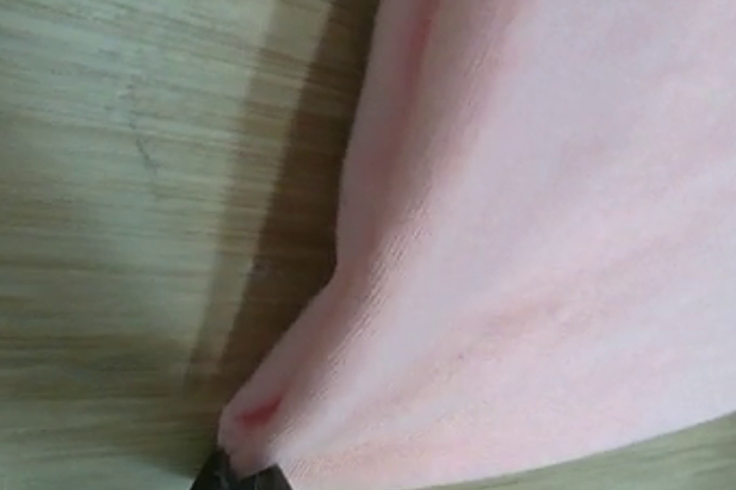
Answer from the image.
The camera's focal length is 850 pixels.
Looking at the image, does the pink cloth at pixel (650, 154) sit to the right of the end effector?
Yes

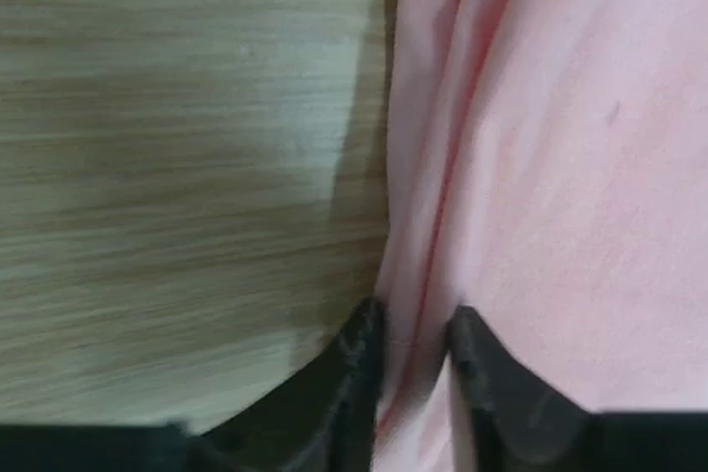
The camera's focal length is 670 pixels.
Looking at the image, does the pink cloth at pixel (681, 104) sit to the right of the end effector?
Yes

